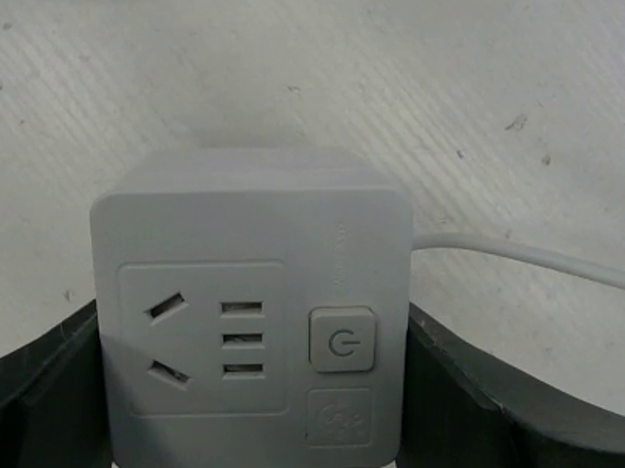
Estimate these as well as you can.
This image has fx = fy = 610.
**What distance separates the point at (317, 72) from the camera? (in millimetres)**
198mm.

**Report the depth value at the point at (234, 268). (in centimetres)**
About 10.4cm.

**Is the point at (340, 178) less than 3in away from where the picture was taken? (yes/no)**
no

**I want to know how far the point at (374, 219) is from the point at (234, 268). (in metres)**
~0.025m

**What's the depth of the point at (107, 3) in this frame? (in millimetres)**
196mm, roughly.

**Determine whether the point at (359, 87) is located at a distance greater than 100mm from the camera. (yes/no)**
yes

